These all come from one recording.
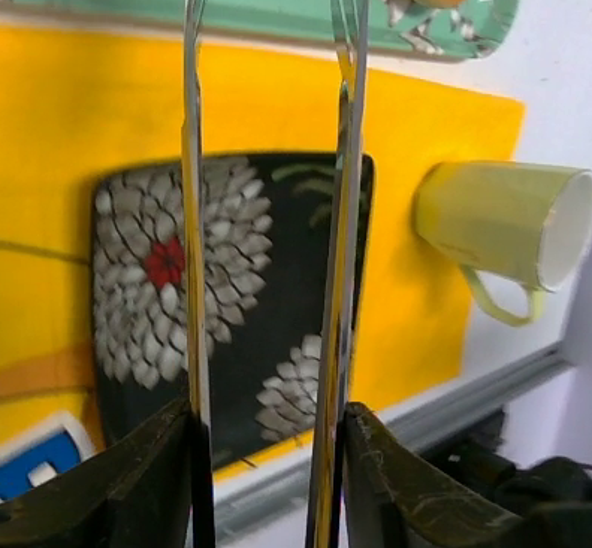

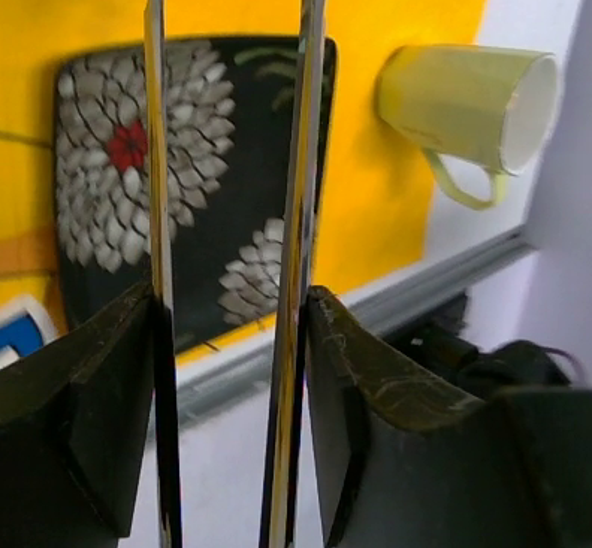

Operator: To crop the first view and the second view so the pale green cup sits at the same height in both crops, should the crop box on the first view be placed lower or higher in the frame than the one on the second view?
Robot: Lower.
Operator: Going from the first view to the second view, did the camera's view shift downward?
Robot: Yes.
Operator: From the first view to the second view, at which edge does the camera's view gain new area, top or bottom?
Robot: Bottom.
